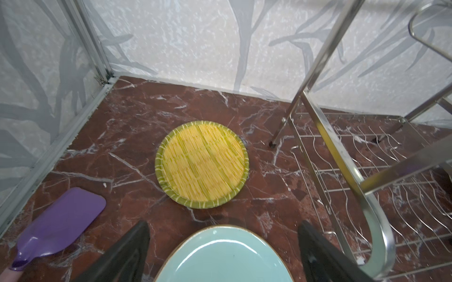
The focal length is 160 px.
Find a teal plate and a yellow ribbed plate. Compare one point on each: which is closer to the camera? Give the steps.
Teal plate: at (225, 254), depth ≈ 23.5 cm
Yellow ribbed plate: at (201, 158), depth ≈ 32.5 cm
Comparison: 23.5 < 32.5
Closer to the camera: teal plate
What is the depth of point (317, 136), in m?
0.417
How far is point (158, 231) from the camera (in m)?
0.249
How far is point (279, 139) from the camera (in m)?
0.358
